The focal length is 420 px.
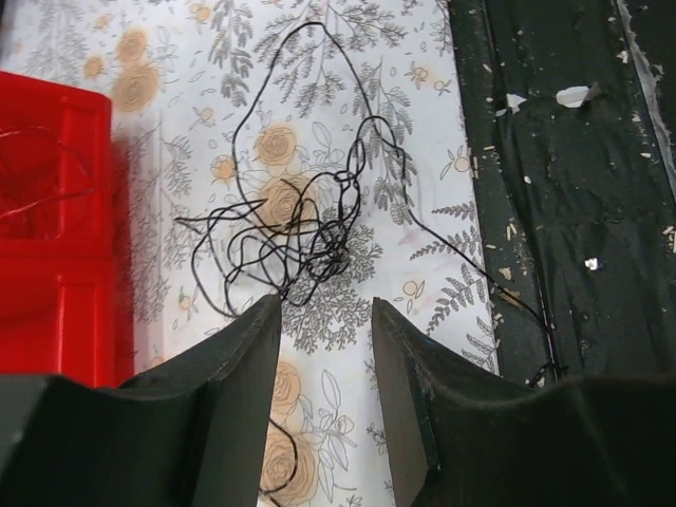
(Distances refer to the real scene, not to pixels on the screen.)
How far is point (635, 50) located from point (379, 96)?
0.436 feet

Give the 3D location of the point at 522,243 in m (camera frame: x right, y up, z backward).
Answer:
(0.099, 0.007, -0.212)

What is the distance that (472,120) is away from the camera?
234 mm

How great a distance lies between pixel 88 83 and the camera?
336 mm

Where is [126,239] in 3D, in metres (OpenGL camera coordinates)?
(-0.141, 0.013, -0.286)

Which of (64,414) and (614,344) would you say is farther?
(614,344)

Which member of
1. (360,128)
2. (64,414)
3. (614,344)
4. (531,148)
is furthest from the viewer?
(360,128)

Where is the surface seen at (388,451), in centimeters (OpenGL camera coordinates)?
(1.5, -4.9, -10.5)

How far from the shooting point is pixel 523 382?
196mm

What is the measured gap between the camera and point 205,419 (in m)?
0.061

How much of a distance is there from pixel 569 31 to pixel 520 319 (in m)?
0.162

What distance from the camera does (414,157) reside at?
9.22 inches

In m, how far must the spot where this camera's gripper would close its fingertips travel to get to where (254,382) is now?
0.055

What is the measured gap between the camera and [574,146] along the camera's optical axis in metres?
0.212

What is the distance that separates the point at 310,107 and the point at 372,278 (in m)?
0.119

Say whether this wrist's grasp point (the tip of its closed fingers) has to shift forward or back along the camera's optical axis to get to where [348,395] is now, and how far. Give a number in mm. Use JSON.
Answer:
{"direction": "forward", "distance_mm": 66}

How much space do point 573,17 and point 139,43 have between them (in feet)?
1.006

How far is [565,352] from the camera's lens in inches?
7.61

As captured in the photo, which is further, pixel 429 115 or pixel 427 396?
pixel 429 115

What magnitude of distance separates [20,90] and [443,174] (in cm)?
26.3

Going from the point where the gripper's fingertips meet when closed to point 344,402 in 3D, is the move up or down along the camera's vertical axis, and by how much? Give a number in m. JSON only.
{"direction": "down", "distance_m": 0.058}

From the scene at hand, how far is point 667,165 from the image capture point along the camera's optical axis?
194 millimetres

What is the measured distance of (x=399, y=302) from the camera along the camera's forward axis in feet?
0.717

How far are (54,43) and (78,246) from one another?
0.785 ft

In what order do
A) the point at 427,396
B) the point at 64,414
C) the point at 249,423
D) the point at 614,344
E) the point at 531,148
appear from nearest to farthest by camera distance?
the point at 64,414
the point at 427,396
the point at 249,423
the point at 614,344
the point at 531,148

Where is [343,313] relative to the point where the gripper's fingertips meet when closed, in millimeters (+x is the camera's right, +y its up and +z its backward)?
(9, -12, -77)

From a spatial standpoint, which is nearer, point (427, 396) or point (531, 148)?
point (427, 396)
